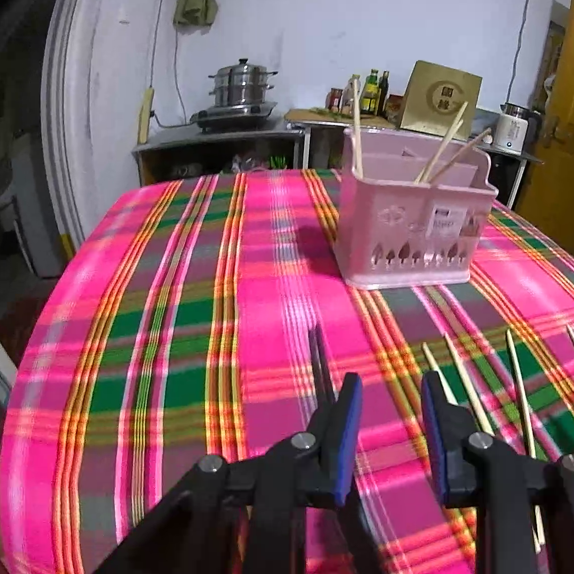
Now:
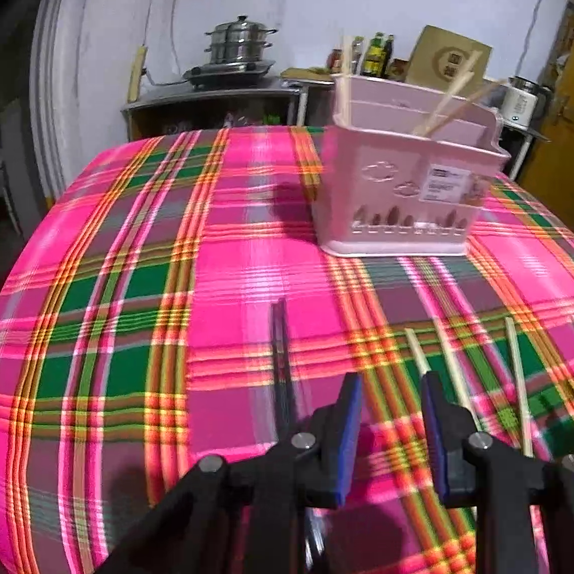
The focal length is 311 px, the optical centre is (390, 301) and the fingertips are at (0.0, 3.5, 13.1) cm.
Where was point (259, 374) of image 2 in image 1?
[305, 387]
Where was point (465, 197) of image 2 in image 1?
[465, 231]
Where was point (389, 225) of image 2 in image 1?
[402, 259]
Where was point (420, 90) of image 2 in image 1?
[419, 137]
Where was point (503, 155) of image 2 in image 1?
[495, 192]
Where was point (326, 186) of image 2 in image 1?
[346, 229]
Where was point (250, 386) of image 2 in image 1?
[299, 397]
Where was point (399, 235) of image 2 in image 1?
[411, 267]
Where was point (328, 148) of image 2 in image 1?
[346, 197]
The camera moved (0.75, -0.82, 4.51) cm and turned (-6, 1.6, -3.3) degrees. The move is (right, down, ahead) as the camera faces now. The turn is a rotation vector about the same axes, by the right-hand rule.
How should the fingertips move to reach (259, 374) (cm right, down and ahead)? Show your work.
Same point in image 1: (305, 387)
Lens distortion: too large to triangulate
Depth ≈ 16.7 cm
Right of the camera ≈ -7.6 cm
Down from the camera ≈ 4.3 cm
From the fingertips = (right, down, depth) - fingertips = (-7.6, 4.3, 16.7) - (0.0, 3.5, 13.1) = (-7.6, 0.8, 3.6) cm
Would closing now pinch that exact spot? no
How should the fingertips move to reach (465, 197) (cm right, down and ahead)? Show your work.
Same point in image 1: (465, 231)
Lens distortion: small
With the camera's turn undone = (465, 231) rotated by (6, -1.6, 3.3) degrees = (463, 201)
Parallax in y = 201 - 197 = 4 px, too small to triangulate
Depth ≈ 25.3 cm
Right of the camera ≈ 6.6 cm
Down from the camera ≈ -9.0 cm
From the fingertips = (right, down, depth) - fingertips = (6.6, -9.0, 25.3) - (0.0, 3.5, 13.1) = (6.6, -12.5, 12.2) cm
Would closing now pinch that exact spot? no
